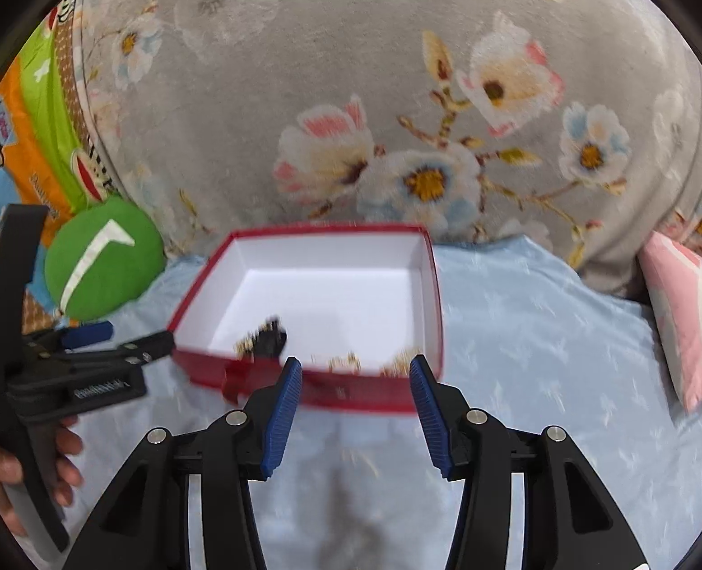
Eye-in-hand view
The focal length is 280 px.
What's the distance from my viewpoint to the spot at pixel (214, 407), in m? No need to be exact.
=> 0.31 m
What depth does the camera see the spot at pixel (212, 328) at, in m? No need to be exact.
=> 0.40 m
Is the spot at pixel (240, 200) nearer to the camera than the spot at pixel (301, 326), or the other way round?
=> the spot at pixel (301, 326)
